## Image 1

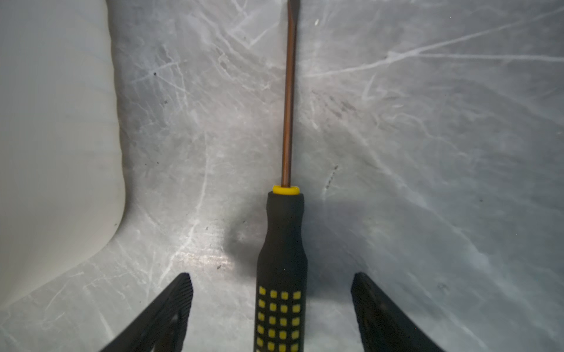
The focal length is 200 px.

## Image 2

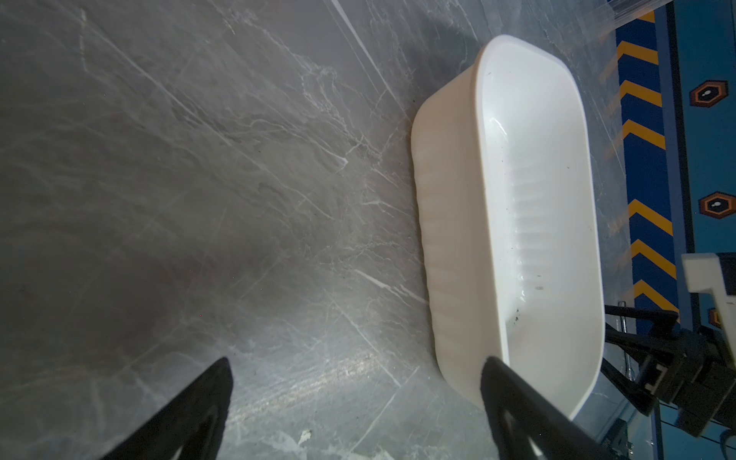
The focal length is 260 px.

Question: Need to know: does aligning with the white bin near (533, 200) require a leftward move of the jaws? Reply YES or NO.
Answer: NO

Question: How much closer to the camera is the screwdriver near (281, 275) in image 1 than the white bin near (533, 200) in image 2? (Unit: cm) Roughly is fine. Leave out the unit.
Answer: 17

